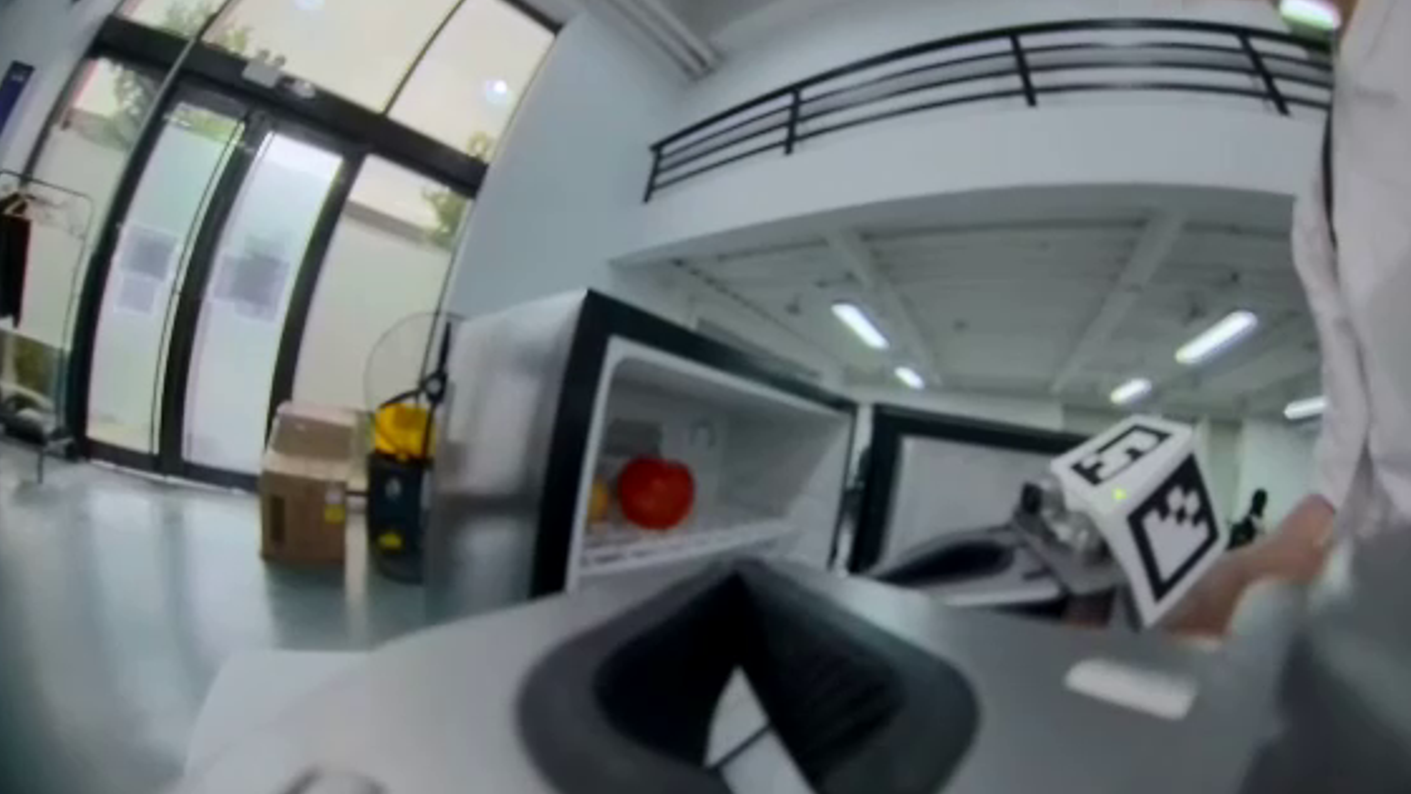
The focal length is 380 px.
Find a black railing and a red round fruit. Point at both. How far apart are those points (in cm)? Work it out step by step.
Black railing: pixel (792, 124), depth ≈ 235.8 cm
Red round fruit: pixel (653, 487), depth ≈ 35.0 cm
Offset in the image plane ≈ 190.9 cm
Depth offset = 235.8 − 35.0 = 200.8 cm
Distance = √(offset in the image plane² + depth offset²) = √(190.9² + 200.8²) = 277.1 cm
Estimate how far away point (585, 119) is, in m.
2.805
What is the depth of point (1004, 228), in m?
2.019
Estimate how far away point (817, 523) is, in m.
0.474
